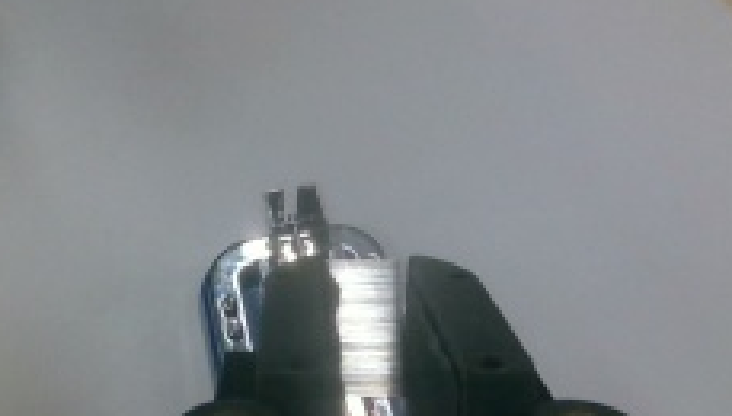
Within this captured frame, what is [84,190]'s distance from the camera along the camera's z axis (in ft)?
0.773

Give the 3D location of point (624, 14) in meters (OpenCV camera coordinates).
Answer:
(0.110, -0.082, 0.317)

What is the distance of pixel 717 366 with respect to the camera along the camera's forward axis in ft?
0.682

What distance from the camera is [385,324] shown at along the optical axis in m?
0.100

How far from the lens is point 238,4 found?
308mm

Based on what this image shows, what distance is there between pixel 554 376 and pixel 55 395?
5.62 inches

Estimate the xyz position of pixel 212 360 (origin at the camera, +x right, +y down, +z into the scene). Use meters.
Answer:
(-0.044, 0.043, 0.193)

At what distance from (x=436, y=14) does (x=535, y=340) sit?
160 millimetres

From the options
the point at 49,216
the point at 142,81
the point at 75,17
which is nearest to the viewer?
the point at 49,216

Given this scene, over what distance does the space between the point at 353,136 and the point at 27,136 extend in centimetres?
12.1

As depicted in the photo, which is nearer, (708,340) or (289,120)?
(708,340)

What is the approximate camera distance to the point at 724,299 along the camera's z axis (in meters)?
0.224

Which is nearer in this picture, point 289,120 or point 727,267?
point 727,267

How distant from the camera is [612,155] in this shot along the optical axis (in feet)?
0.857

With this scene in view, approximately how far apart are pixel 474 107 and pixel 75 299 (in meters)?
0.161

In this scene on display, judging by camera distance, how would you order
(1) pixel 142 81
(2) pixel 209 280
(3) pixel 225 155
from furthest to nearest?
(1) pixel 142 81
(3) pixel 225 155
(2) pixel 209 280

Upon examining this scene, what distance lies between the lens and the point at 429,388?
84mm

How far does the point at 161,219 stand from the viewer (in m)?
0.230

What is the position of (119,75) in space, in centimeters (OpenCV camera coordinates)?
(-9.8, -5.3, 27.5)

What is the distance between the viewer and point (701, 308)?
0.724 ft

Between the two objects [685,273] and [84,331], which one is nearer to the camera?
[84,331]

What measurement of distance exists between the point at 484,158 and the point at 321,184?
0.060 meters

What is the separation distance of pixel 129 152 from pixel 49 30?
85 millimetres
